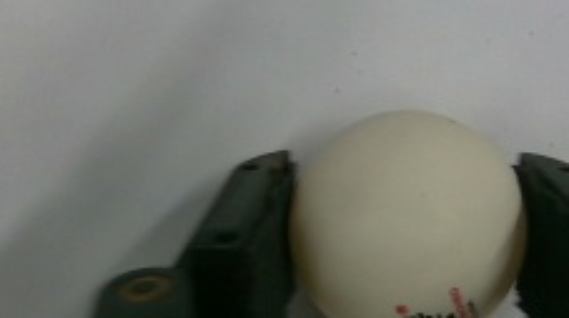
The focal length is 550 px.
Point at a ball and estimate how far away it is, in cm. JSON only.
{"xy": [407, 209], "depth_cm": 7.5}
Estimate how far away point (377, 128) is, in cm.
8.3
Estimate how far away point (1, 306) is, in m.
0.104
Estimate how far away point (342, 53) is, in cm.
11.9
